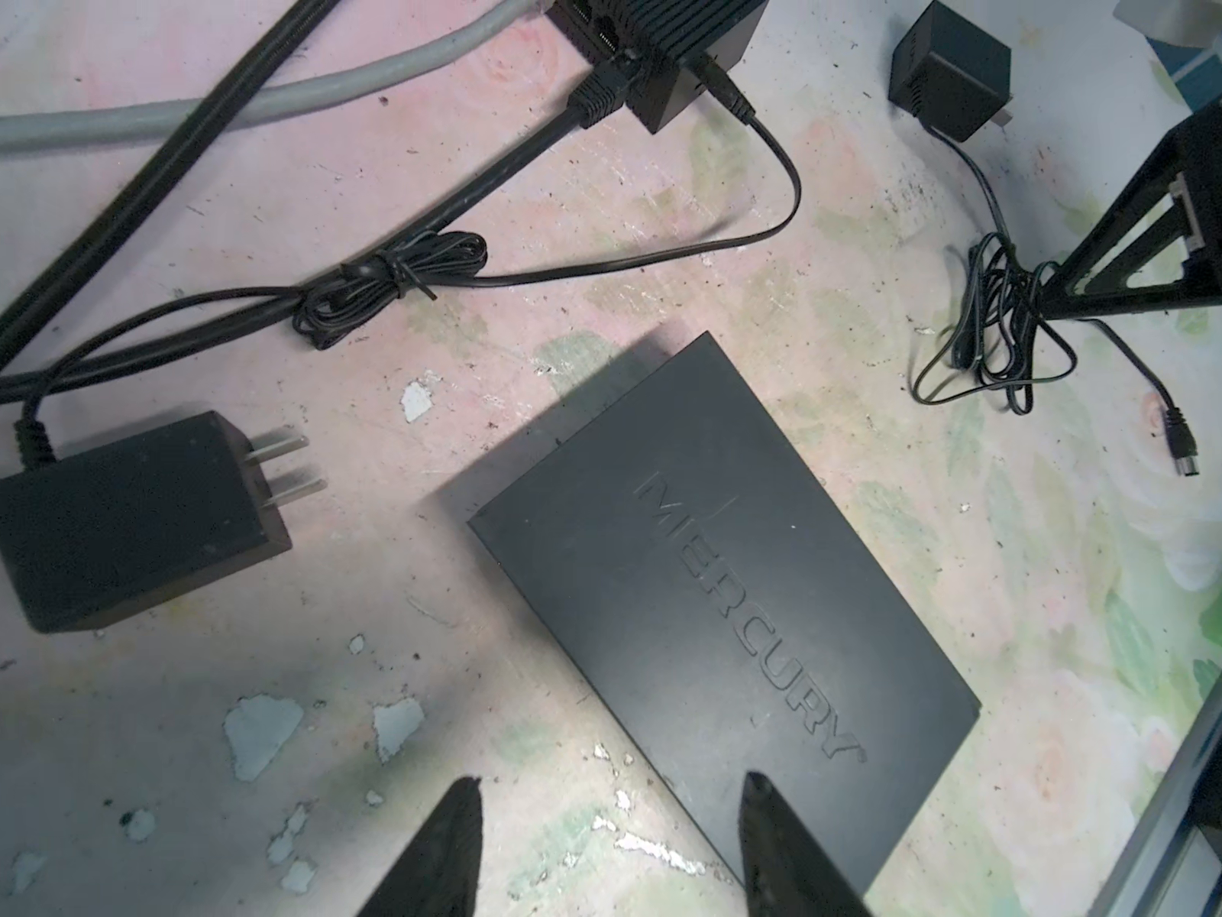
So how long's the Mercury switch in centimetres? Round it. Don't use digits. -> Sixteen centimetres
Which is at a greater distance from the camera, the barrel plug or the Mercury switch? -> The barrel plug
